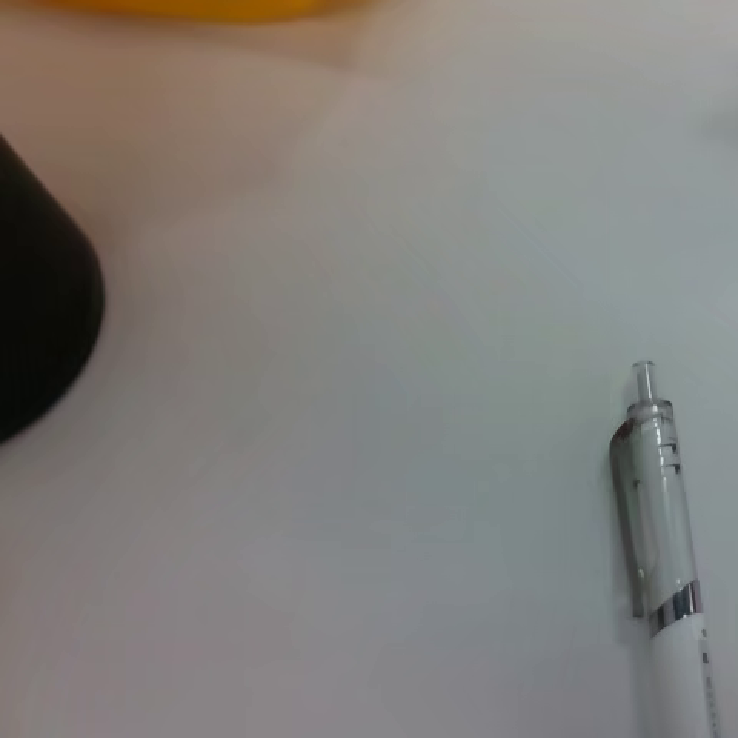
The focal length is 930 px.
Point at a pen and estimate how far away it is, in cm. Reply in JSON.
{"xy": [648, 475], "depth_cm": 22.3}
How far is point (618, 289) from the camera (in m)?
0.243
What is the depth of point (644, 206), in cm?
25.3
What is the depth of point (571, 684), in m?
0.206
